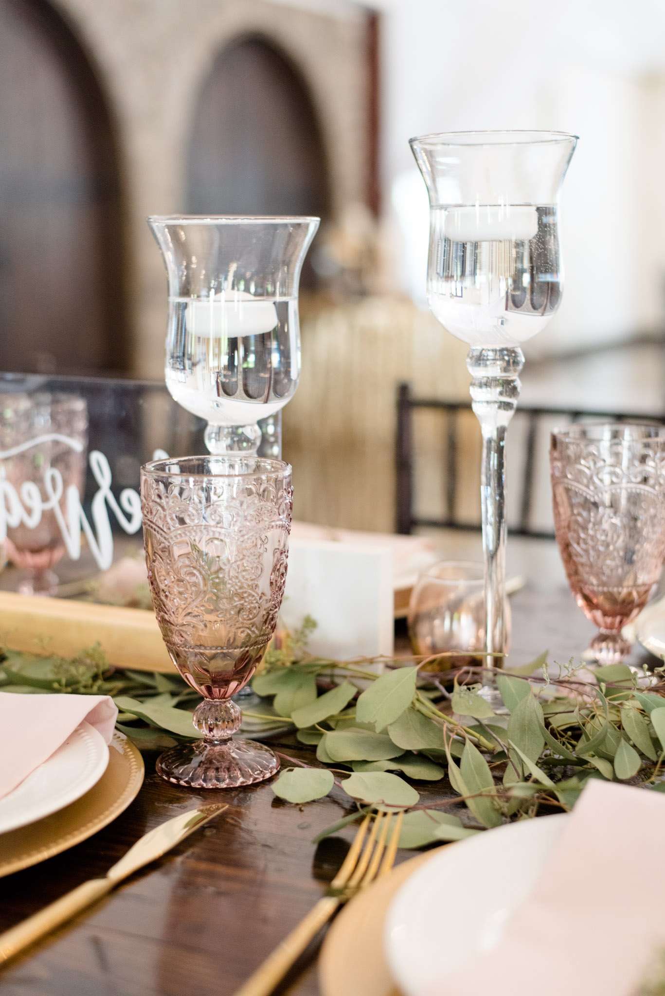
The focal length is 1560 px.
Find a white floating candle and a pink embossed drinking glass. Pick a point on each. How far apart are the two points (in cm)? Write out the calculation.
White floating candle: pixel (230, 316), depth ≈ 97.4 cm
Pink embossed drinking glass: pixel (215, 595), depth ≈ 84.8 cm
Gap in the image plane ≈ 16.7 cm
Depth gap = 97.4 - 84.8 = 12.6 cm
Distance = √(gap in the image plane² + depth gap²) = √(16.7² + 12.6²) = 20.9 cm
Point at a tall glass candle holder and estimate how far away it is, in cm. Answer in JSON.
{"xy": [494, 287], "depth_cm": 91.7}
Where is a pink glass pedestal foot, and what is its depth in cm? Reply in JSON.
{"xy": [217, 764], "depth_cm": 86.1}
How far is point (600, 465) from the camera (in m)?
1.004
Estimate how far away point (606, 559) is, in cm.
100.5
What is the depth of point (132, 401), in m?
1.136
